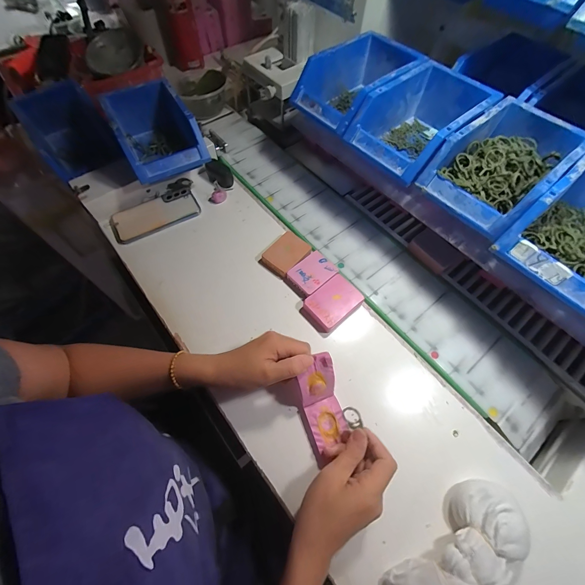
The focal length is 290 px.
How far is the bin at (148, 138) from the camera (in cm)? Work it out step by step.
Edge pixels: (137, 85), (176, 176)
Actual size across the view ≈ 17.5 cm
Size in pixels = √((176 - 137)² + (176 - 85)²) = 99 px
Depth = focal length · actual size / size in pixels = 290 · 17.5 / 99 = 51.3 cm
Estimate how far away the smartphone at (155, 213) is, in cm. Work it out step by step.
Edge pixels: (112, 232), (195, 198)
Actual size across the view ≈ 16.1 cm
Size in pixels = √((195 - 112)² + (232 - 198)²) = 90 px
Depth = focal length · actual size / size in pixels = 290 · 16.1 / 90 = 51.9 cm
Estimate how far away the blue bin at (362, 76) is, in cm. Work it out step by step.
Edge pixels: (289, 100), (426, 58)
Actual size across the view ≈ 22.7 cm
Size in pixels = √((426 - 289)² + (100 - 58)²) = 143 px
Depth = focal length · actual size / size in pixels = 290 · 22.7 / 143 = 46.0 cm
